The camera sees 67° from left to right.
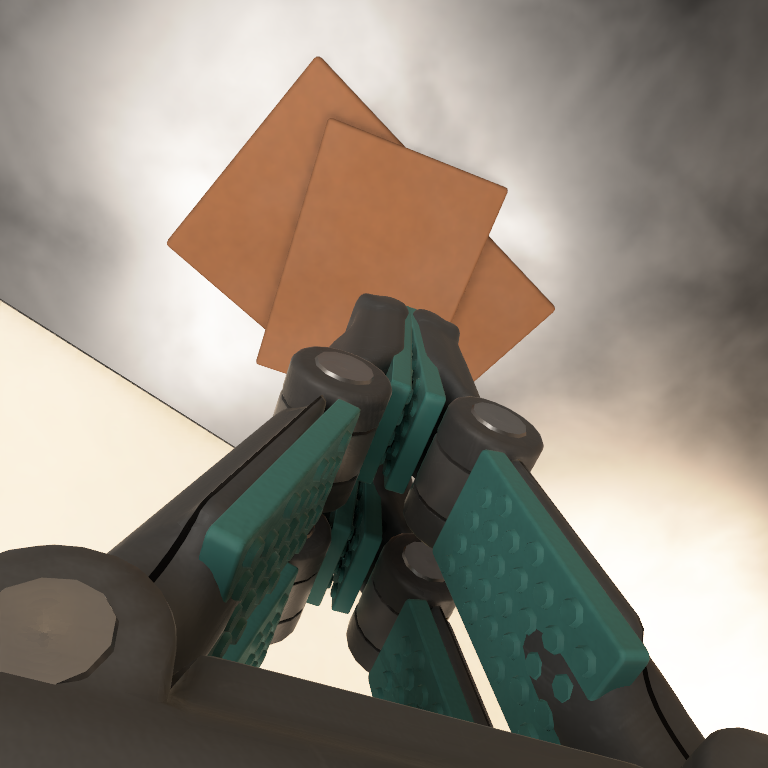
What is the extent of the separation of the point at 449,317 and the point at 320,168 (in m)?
0.075

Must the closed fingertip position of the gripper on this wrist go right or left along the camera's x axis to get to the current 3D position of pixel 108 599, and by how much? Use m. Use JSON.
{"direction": "left", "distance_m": 0.016}

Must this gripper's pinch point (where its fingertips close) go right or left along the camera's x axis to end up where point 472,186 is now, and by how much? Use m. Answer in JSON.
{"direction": "right", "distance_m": 0.035}

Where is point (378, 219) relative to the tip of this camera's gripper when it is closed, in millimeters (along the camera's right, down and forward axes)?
(1, -72, 87)

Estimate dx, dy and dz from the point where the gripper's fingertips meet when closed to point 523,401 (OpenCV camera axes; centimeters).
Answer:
(6.4, -0.2, 12.6)

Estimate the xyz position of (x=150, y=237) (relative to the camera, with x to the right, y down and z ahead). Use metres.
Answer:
(-0.092, -0.057, 0.226)

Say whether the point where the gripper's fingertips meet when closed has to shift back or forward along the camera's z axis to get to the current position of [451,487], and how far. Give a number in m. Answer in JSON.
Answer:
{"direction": "back", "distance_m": 0.042}

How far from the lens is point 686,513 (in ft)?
0.914

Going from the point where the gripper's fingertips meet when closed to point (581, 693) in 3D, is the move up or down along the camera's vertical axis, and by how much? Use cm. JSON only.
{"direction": "down", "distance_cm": 2.1}

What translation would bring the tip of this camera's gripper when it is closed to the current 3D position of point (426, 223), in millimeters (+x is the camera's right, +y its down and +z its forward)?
(19, -70, 88)

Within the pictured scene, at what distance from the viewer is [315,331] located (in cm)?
23.4

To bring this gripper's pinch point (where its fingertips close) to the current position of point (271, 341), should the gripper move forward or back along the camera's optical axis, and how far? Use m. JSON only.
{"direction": "forward", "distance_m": 0.107}

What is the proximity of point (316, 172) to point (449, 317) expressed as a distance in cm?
7.5

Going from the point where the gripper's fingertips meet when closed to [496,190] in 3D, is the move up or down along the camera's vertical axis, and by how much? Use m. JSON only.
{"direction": "up", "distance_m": 0.081}

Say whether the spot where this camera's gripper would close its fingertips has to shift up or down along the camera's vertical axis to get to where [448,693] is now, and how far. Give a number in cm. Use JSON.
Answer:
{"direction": "down", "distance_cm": 3.3}

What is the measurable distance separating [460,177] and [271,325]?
93 millimetres

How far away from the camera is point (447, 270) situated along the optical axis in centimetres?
22.4

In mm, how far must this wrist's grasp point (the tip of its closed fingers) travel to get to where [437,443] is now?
40

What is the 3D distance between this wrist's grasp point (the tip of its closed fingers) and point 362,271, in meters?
0.110

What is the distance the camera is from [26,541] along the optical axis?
30.3cm
